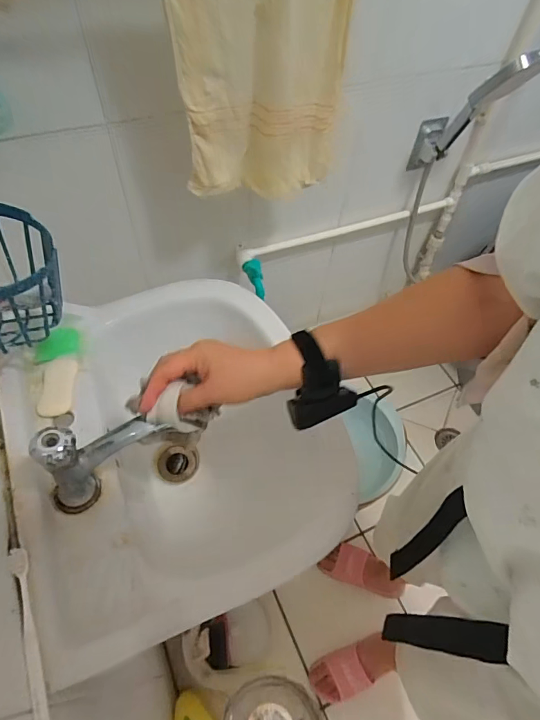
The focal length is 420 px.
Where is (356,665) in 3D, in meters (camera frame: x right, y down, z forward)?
(0.217, 0.773, 1.050)

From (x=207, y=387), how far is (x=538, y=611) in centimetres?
29.2

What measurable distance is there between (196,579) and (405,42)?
3.112 ft

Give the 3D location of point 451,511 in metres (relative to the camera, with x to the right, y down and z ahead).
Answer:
(0.174, 0.146, 0.401)

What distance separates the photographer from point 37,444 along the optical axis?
378mm

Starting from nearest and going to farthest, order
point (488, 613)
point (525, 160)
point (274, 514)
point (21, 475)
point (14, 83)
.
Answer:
point (488, 613) < point (21, 475) < point (274, 514) < point (14, 83) < point (525, 160)

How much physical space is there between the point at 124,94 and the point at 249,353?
1.752 ft

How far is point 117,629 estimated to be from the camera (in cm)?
38.9

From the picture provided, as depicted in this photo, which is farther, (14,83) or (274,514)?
(14,83)

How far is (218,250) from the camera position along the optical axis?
1016mm

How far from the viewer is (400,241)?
127.6 cm

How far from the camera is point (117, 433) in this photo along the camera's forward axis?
17.04 inches

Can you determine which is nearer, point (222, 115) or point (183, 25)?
point (183, 25)

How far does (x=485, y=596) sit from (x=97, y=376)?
522mm

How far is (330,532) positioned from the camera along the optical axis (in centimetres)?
47.9

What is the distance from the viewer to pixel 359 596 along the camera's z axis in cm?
118.7

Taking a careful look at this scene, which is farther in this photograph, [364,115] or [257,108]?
[364,115]

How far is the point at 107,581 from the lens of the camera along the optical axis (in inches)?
16.60

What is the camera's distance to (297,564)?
462mm

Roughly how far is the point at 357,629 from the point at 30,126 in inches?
52.35

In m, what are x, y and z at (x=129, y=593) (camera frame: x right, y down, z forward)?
(-0.141, 0.234, 0.419)

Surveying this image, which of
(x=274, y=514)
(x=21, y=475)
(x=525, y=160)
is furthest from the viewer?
(x=525, y=160)

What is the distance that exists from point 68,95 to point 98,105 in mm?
49
